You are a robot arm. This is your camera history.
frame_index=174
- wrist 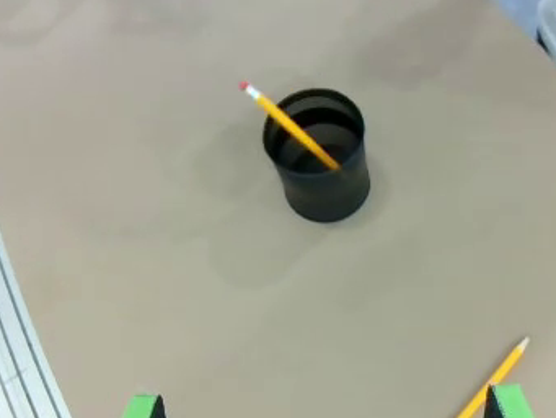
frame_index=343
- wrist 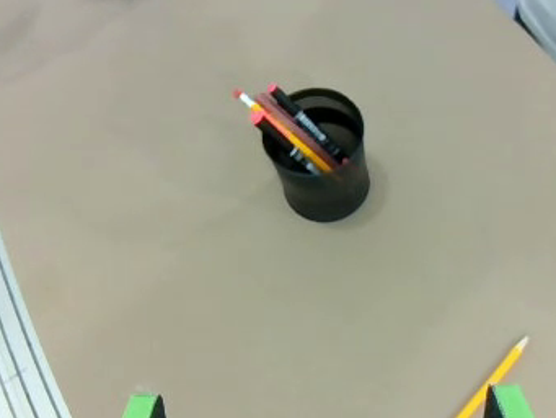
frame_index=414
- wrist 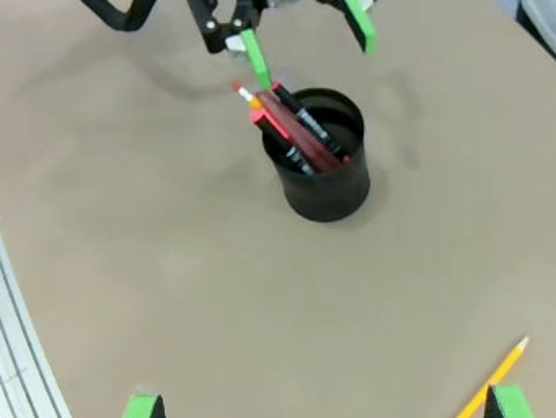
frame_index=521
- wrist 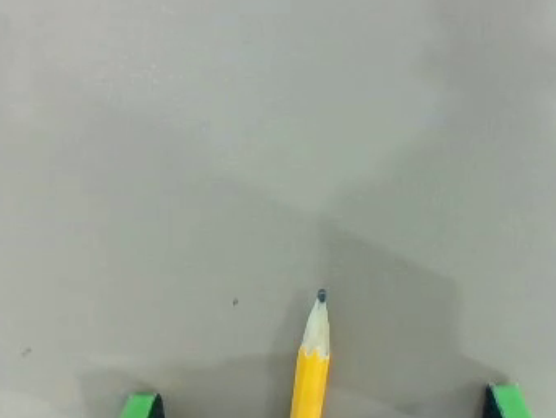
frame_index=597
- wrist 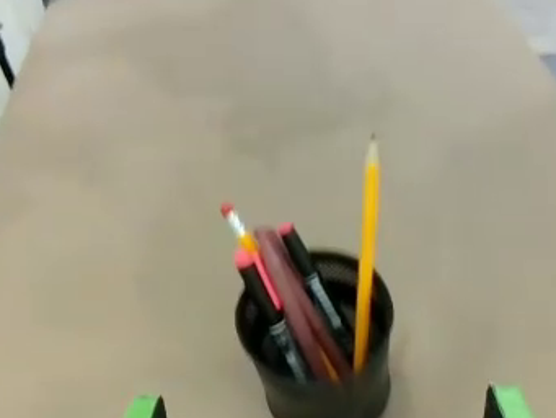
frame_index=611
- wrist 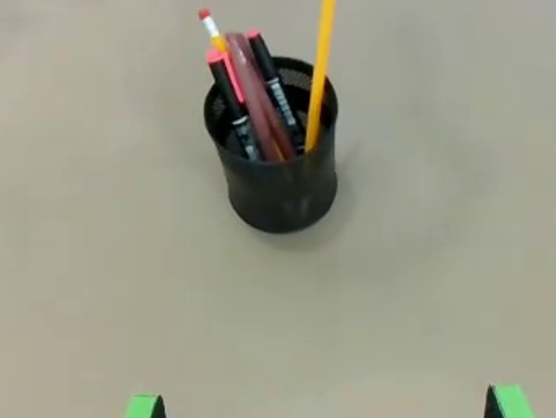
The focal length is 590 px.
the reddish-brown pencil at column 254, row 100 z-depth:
0.374 m
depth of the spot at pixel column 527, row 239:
0.412 m
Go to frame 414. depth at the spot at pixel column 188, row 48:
0.660 m
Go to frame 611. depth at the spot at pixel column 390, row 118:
0.469 m
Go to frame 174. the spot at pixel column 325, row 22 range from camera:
0.640 m
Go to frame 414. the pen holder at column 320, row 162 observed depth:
0.506 m
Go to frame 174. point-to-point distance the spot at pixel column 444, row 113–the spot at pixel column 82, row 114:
0.398 m
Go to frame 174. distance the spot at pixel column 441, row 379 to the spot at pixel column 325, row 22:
0.400 m
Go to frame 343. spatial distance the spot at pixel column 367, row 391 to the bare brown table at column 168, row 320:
0.192 m
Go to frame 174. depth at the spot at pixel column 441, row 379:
0.470 m
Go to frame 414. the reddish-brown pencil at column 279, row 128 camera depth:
0.475 m
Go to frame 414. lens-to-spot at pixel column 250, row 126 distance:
0.602 m
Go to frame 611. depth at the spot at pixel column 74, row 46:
0.535 m
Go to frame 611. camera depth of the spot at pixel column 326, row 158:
0.376 m
